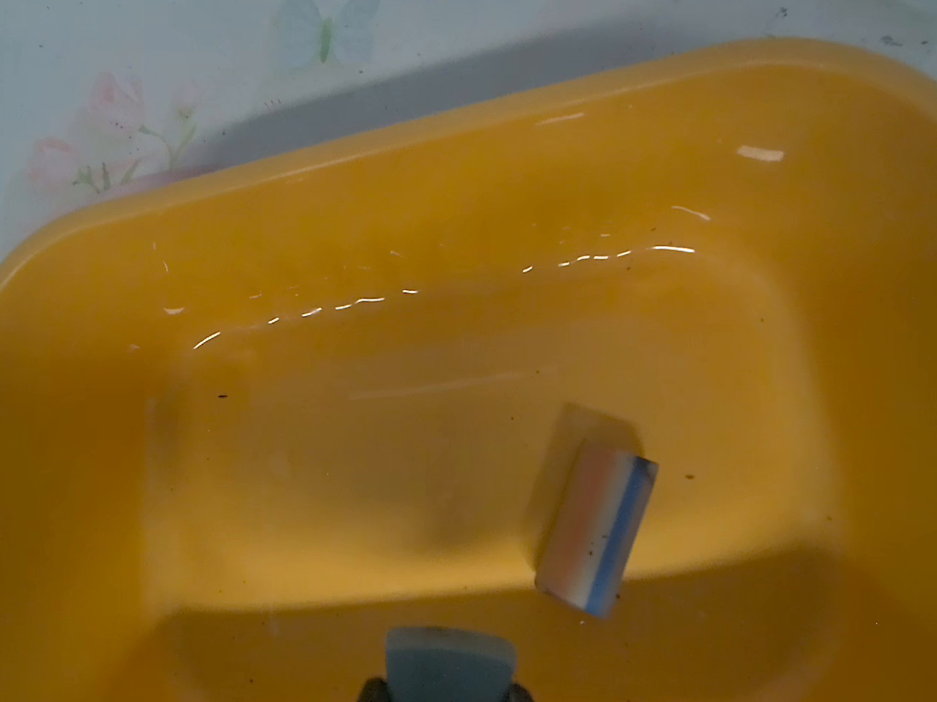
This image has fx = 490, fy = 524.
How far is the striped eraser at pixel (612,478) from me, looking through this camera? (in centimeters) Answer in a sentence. Looking through the camera, the striped eraser at pixel (612,478) is about 13.9 centimeters away.
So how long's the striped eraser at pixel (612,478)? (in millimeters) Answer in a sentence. The real-world length of the striped eraser at pixel (612,478) comes to approximately 43 millimeters.
